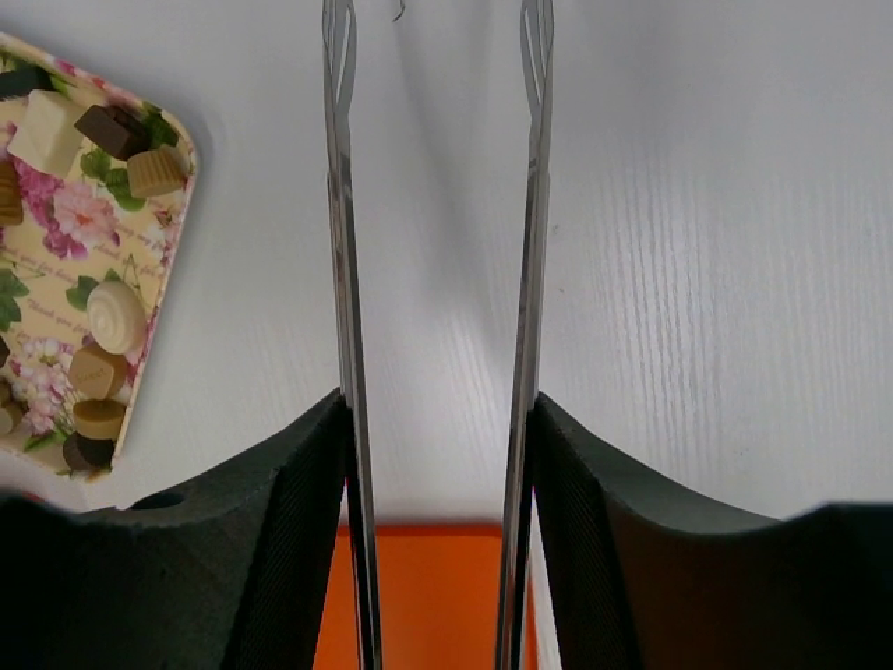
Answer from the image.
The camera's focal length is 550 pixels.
**Quick check: width of the tan chocolate @ column 98, row 373? A rough figure will do.**
About 28 mm.

**How far from the floral tray @ column 85, row 233 is the tan chocolate @ column 98, row 373? A rough figure will do.**
About 72 mm.

